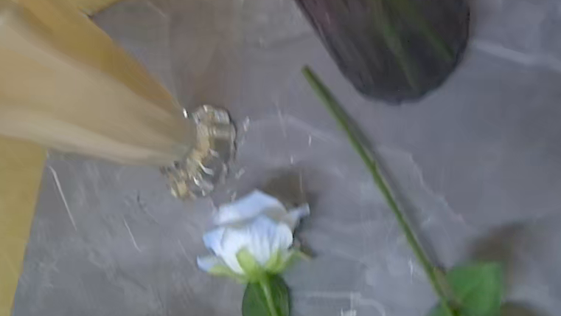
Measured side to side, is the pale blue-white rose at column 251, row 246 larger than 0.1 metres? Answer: no
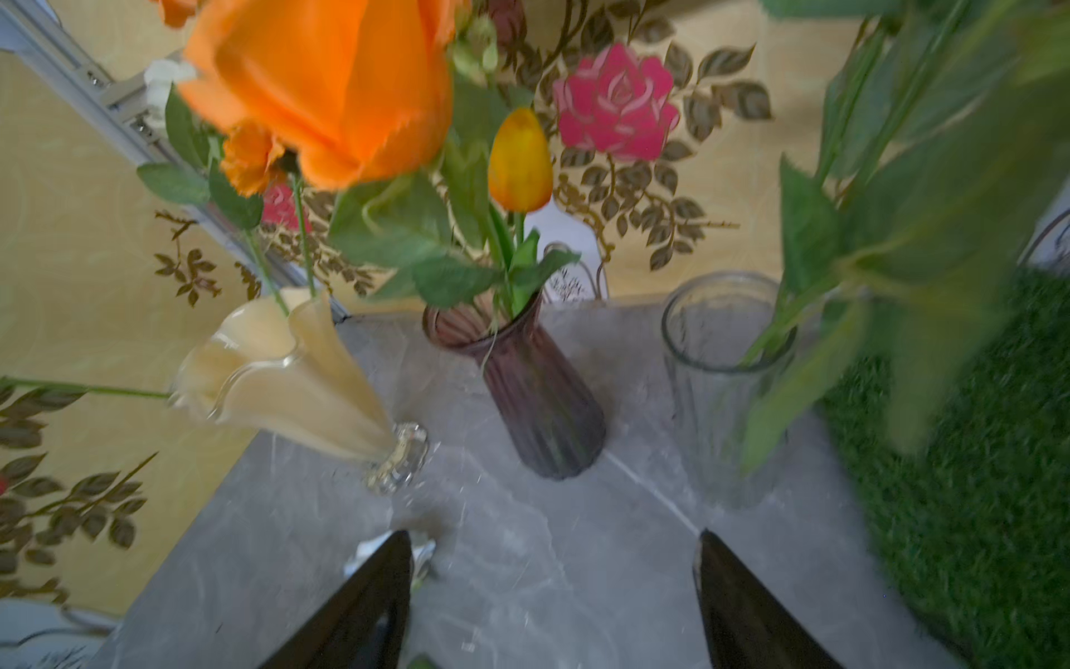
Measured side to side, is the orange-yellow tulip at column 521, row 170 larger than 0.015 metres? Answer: yes
